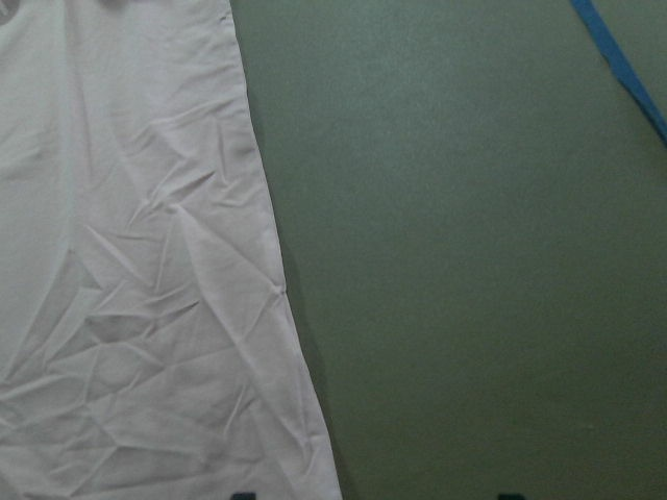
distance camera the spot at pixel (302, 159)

About 10.2 inches

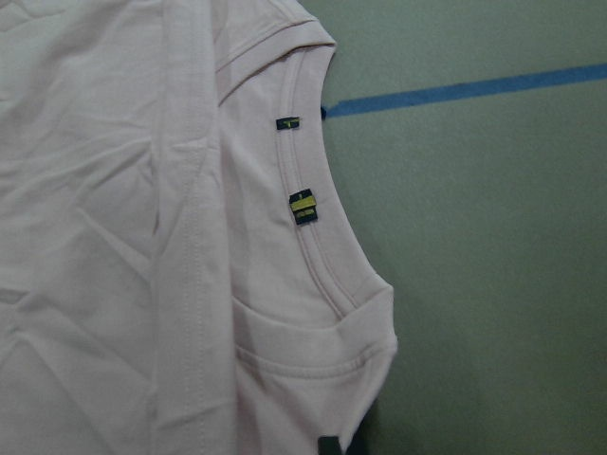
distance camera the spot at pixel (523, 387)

About 7.0 inches

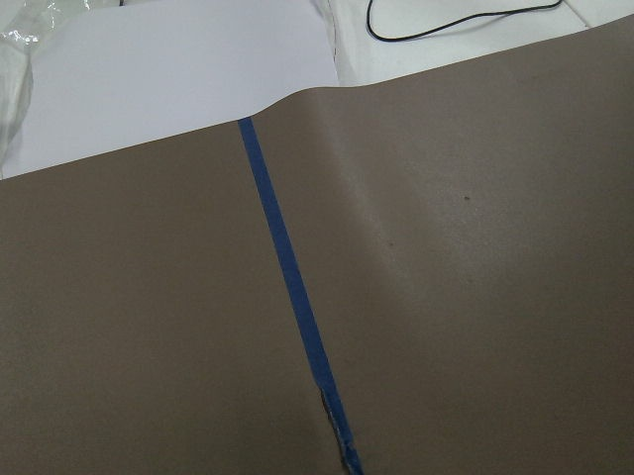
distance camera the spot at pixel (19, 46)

About 21.5 inches

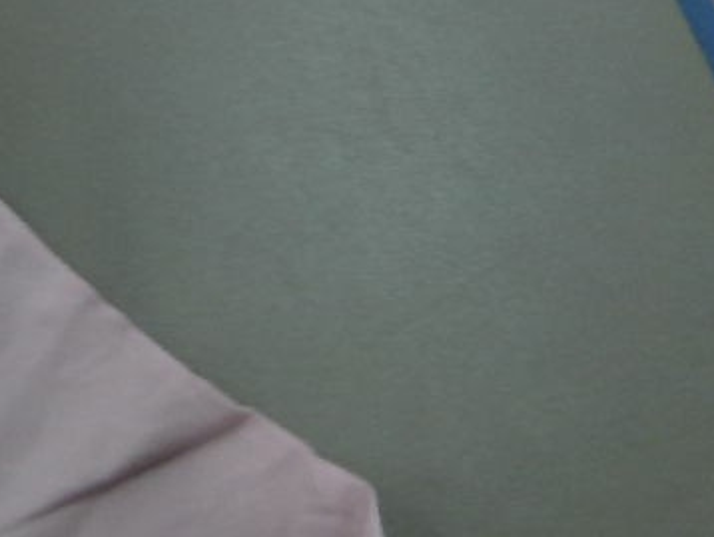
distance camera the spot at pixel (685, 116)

About 9.9 inches

